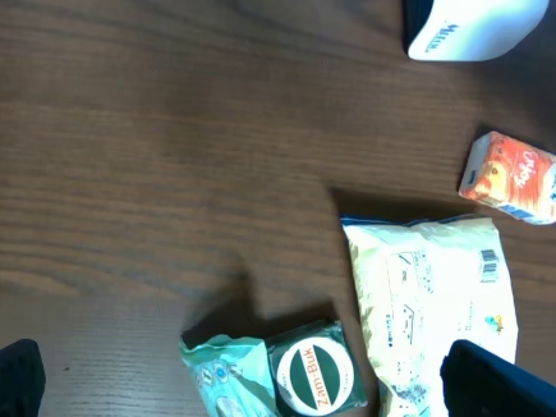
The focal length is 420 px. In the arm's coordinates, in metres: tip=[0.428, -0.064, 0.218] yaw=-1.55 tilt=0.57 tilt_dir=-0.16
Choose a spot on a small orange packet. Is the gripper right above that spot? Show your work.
Small orange packet: pixel (515, 179)
Spot straight below the gripper: (203, 293)
Gap right in the picture ≈ 0.236 m
Gap up in the picture ≈ 0.089 m
Picture right, in the arm's axes = (cos(yaw), sin(yaw)) = (cos(-1.55), sin(-1.55)) = (0.021, -1.000)
Picture up, in the arm's axes = (-sin(yaw), cos(yaw)) = (1.000, 0.021)
Move = gap right × picture right + gap up × picture up = 0.236 × (0.021, -1.000) + 0.089 × (1.000, 0.021) = (0.094, -0.234) m
Goal = tip + move = (0.428, -0.064) + (0.094, -0.234) = (0.522, -0.298) m
Length of the move = √(0.094² + (-0.234)²) = 0.252 m
Lined up (within 0.02 m)? 0.252 ≥ 0.02, so no
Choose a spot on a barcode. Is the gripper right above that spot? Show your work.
Barcode: pixel (487, 255)
Spot straight below the gripper: (203, 293)
Gap right in the picture ≈ 0.199 m
Gap up in the picture ≈ 0.031 m
Picture right, in the arm's axes = (cos(yaw), sin(yaw)) = (cos(-1.55), sin(-1.55)) = (0.021, -1.000)
Picture up, in the arm's axes = (-sin(yaw), cos(yaw)) = (1.000, 0.021)
Move = gap right × picture right + gap up × picture up = 0.199 × (0.021, -1.000) + 0.031 × (1.000, 0.021) = (0.035, -0.198) m
Goal = tip + move = (0.428, -0.064) + (0.035, -0.198) = (0.463, -0.262) m
Length of the move = √(0.035² + (-0.198)²) = 0.201 m
Lined up (within 0.02 m)? 0.201 ≥ 0.02, so no
